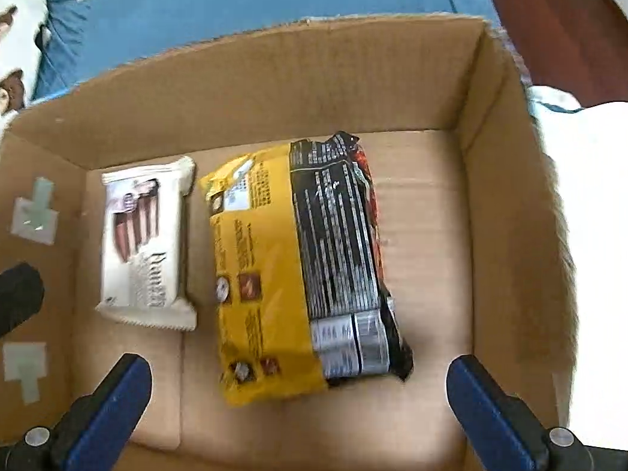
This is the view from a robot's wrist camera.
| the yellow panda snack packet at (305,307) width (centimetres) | 9.3 |
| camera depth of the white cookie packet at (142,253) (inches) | 9.0 |
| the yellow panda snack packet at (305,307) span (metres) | 0.140 |
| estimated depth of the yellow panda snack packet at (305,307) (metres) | 0.191 |
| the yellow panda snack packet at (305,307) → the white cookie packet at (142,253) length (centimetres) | 11.4 |
